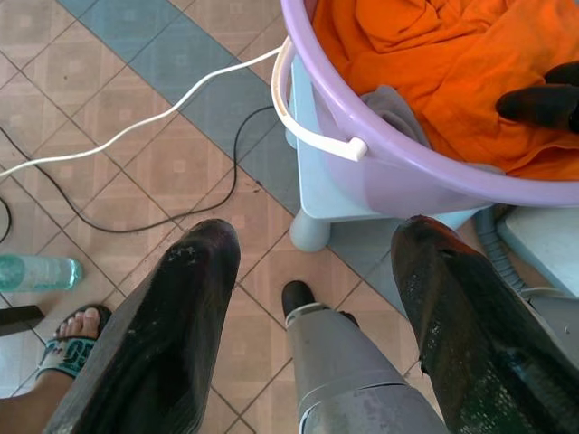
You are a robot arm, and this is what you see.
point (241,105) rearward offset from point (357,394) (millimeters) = 630
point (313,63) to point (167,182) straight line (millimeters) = 686
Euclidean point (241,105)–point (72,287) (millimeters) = 552
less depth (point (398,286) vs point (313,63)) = point (398,286)
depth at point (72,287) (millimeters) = 803
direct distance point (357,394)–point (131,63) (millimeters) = 922
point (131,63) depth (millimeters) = 886
